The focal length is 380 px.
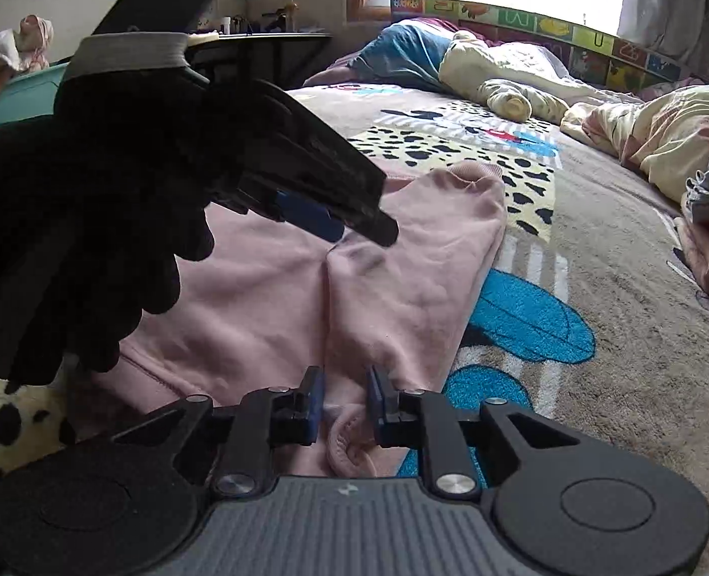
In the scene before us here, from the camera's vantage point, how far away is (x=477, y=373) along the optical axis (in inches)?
7.24

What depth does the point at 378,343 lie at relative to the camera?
0.568 ft

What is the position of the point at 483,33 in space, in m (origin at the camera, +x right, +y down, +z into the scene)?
(0.573, -1.110, 1.299)

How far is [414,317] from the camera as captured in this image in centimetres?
19.5

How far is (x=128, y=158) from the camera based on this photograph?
4.27 inches

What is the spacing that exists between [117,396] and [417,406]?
0.149 meters

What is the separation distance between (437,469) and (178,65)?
0.474 feet

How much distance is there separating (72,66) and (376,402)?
0.501 feet

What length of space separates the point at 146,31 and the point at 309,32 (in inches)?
80.98

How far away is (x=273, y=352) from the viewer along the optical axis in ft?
0.599

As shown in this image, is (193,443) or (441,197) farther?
(441,197)

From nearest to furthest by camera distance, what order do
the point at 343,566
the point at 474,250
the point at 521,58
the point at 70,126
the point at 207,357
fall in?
the point at 343,566, the point at 70,126, the point at 207,357, the point at 474,250, the point at 521,58

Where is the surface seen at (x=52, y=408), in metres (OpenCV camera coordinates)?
(-0.161, 0.065, 0.145)

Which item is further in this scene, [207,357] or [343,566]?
[207,357]

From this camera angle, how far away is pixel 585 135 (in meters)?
0.753

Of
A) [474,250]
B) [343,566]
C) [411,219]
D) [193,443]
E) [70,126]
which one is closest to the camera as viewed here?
[343,566]

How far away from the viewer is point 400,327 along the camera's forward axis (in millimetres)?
189

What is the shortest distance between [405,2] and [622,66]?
1020mm

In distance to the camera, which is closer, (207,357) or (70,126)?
(70,126)

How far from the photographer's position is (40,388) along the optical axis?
153 mm

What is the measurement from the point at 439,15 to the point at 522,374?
1752 mm

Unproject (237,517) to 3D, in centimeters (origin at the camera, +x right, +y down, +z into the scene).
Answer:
(-1.8, 3.6, 4.8)

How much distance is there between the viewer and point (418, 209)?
0.964 feet
